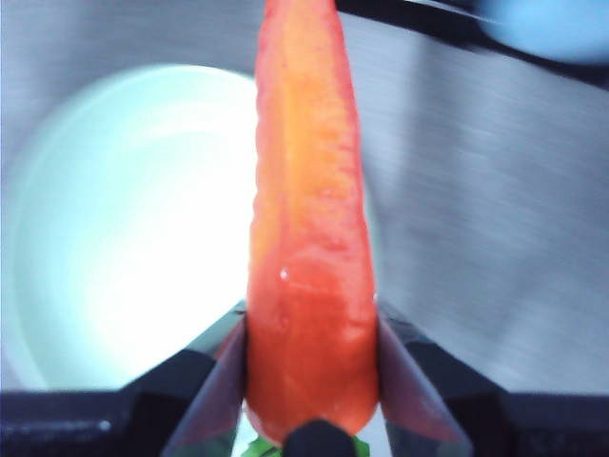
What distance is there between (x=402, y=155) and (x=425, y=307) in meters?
0.08

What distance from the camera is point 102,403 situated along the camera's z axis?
5.6cm

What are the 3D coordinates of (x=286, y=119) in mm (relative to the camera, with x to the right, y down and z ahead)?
(-7, -29, 114)

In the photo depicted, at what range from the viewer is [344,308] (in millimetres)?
103

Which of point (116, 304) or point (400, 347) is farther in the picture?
point (116, 304)

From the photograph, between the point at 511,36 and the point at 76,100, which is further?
the point at 76,100

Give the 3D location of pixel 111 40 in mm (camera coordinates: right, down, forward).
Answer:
(-123, -115, 265)

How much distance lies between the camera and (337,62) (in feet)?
0.40

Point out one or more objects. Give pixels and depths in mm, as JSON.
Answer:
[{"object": "carrot", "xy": [310, 239], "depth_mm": 105}, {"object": "green plate", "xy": [124, 219], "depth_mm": 246}]

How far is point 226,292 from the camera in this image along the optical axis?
23.0 centimetres

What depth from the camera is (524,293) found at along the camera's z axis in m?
0.21

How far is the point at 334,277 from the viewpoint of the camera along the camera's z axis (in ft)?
0.34

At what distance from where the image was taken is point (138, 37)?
0.26 meters

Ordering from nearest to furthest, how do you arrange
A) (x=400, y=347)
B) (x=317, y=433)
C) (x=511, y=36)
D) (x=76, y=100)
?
(x=317, y=433) → (x=400, y=347) → (x=511, y=36) → (x=76, y=100)

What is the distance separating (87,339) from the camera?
24.1cm

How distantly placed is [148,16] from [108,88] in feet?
0.21

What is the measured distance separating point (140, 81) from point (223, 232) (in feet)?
0.30

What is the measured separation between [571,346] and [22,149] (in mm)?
323
